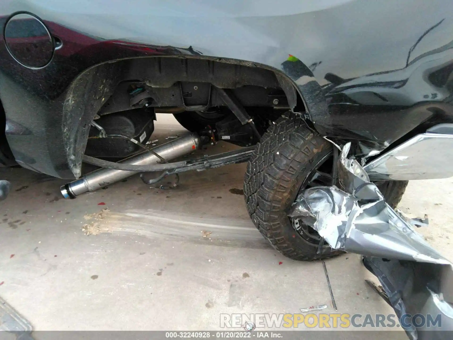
**Question:** How far does the camera sit from the torn sheet metal @ (360, 218) (centimetres)? Number only.
**Answer:** 150

**Question:** Is it the case that the wheel rim is closer to the camera than the spot at (183, 225)? Reply YES or NO.
**Answer:** YES

**Question:** Given the mud-terrain tire tread @ (286, 181) and the spot at (227, 19), return the one farther from the camera.
**Answer:** mud-terrain tire tread @ (286, 181)

